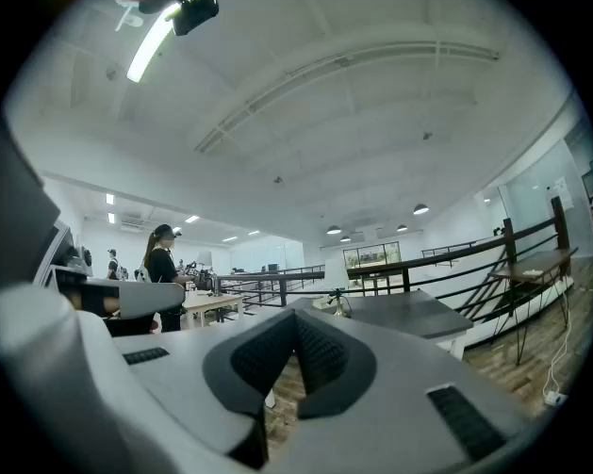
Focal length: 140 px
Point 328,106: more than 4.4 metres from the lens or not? No
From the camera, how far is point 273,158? Approximately 2.98 metres
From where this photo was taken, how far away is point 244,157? Approximately 2.81 metres
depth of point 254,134 Approximately 2.27 metres
